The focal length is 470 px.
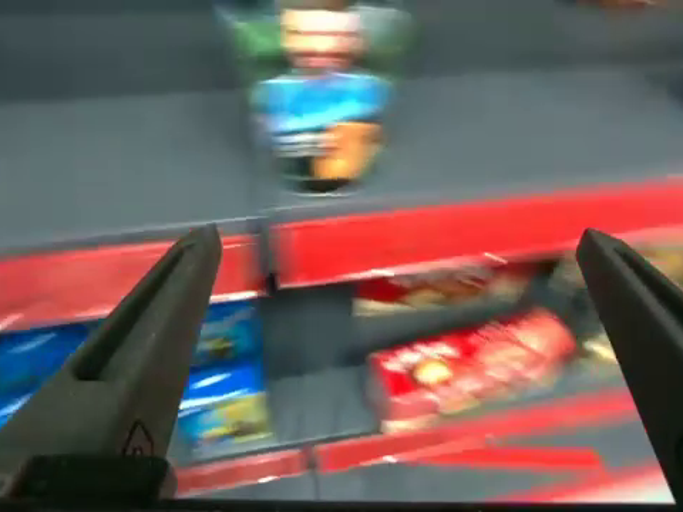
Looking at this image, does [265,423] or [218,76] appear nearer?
[218,76]

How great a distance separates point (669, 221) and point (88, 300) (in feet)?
1.227

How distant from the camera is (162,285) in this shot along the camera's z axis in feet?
0.316

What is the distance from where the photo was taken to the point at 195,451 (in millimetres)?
552

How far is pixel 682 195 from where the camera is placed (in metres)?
0.297

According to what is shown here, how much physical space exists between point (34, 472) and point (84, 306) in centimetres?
23.7

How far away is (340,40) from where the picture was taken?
21.8 cm

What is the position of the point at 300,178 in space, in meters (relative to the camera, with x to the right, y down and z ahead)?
(-0.023, -0.044, 0.268)

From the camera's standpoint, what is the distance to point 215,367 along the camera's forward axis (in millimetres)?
500

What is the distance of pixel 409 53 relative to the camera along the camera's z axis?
382 mm

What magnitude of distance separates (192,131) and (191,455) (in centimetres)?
40.0

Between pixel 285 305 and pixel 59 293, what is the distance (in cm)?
42.8

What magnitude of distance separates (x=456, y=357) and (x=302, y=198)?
0.329m

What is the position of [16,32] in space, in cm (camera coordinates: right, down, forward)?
(-26.6, -18.4, 39.5)

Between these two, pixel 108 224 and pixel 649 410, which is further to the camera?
pixel 108 224

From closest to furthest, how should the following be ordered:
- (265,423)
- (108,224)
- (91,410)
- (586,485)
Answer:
(91,410), (108,224), (265,423), (586,485)

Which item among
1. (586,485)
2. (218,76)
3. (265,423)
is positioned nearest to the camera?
(218,76)

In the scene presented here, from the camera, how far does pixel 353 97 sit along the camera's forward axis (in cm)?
23.6

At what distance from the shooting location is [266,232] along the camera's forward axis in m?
0.271

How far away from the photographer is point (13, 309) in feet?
0.873

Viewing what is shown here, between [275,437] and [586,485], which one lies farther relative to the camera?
[586,485]

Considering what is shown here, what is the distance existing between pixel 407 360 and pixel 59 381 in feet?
1.558

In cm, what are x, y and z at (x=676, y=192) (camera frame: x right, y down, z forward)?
(22.4, -4.2, 29.5)
